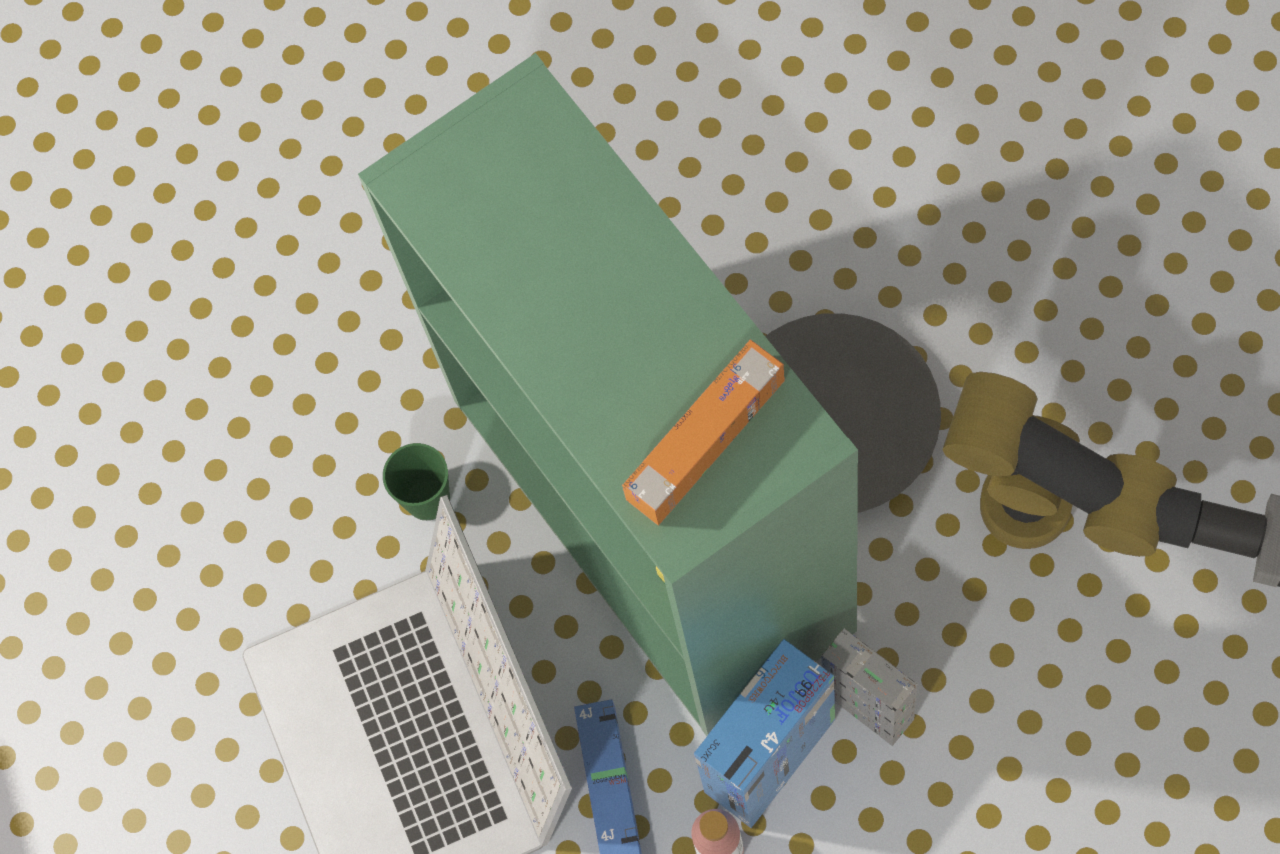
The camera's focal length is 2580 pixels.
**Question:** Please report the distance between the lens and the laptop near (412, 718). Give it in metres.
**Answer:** 2.93

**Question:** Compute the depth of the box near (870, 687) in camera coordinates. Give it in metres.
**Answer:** 2.74

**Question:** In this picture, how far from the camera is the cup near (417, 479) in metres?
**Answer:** 3.03

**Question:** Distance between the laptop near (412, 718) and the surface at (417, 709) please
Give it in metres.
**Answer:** 0.01

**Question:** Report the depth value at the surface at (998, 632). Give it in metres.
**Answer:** 2.93

